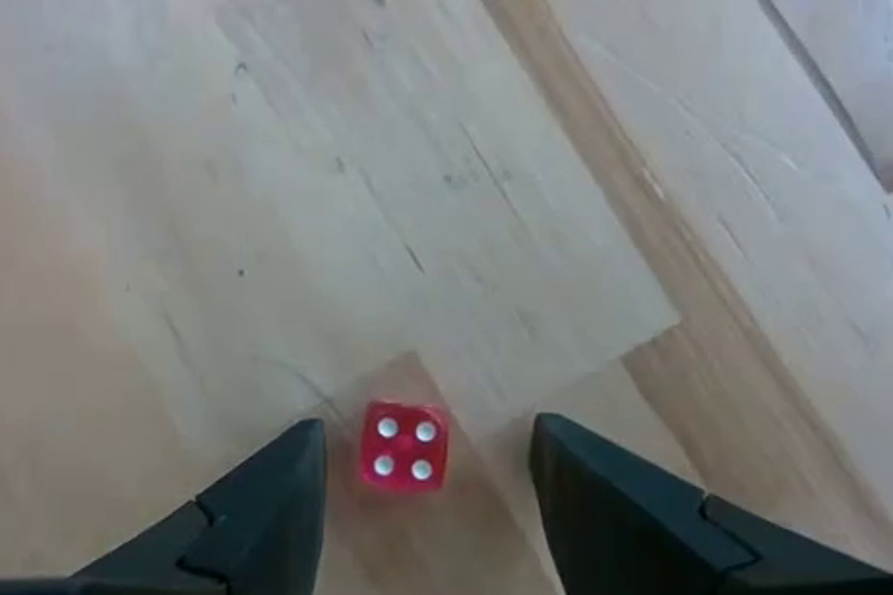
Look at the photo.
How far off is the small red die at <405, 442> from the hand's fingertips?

7 mm

